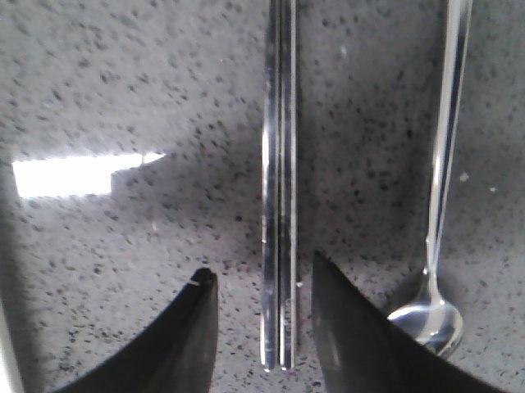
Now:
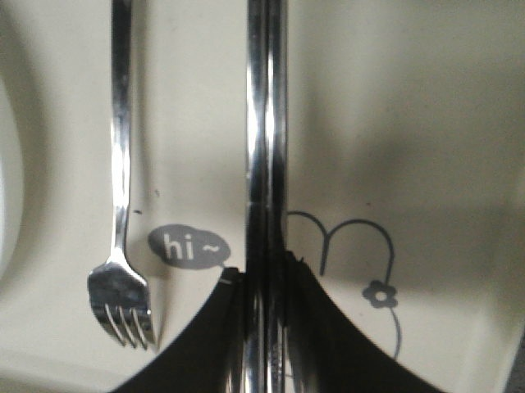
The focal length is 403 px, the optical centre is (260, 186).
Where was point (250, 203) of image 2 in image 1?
moved
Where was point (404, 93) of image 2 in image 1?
out of view
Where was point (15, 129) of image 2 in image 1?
out of view
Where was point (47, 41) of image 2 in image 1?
out of view
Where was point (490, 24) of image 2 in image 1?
out of view
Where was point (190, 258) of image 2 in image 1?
out of view
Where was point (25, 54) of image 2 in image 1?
out of view
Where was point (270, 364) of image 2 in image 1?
moved
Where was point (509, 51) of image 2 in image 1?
out of view
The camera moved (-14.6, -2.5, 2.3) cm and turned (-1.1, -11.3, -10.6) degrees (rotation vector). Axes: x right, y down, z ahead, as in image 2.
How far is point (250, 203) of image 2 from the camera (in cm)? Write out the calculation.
Match in image 1: it moved, so can't triangulate
Estimated depth ≈ 11.0 cm
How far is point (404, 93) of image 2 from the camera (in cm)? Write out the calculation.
Match in image 1: out of view, so can't triangulate
Estimated depth ≈ 12.4 cm
